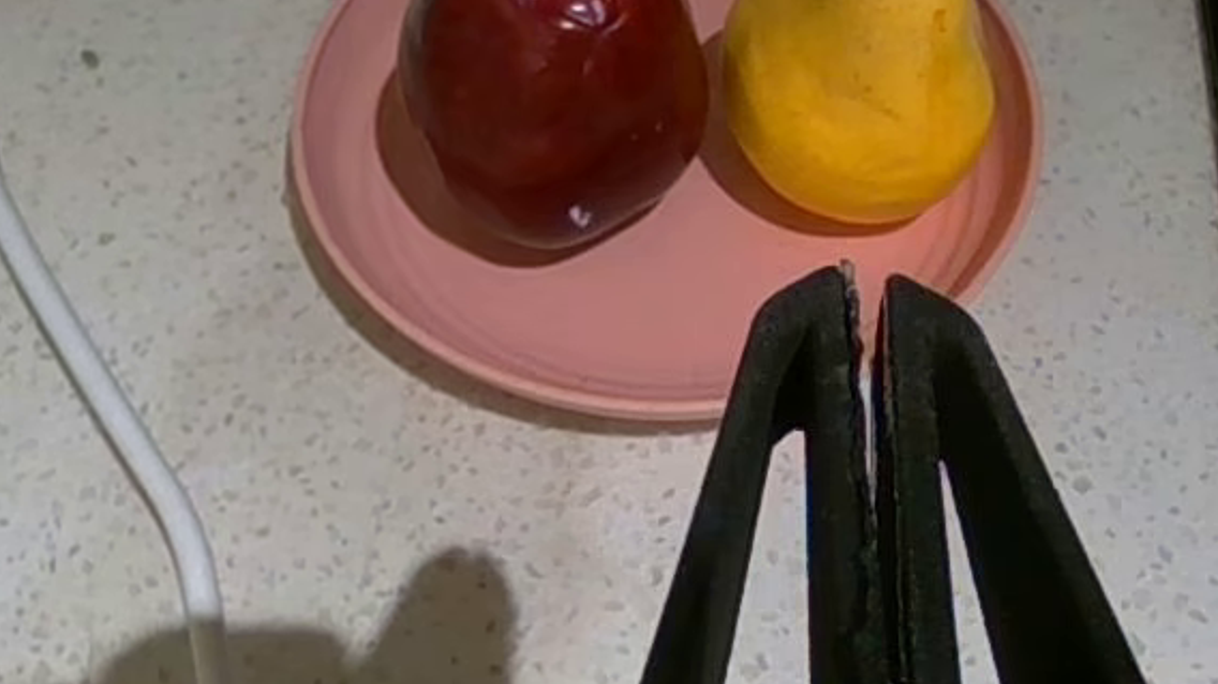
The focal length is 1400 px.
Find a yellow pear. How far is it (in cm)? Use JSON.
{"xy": [856, 61], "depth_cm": 33.3}
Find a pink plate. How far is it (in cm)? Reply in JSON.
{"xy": [599, 329], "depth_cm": 36.2}
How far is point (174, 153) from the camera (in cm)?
39.1
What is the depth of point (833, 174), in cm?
35.5
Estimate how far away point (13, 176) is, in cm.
38.5
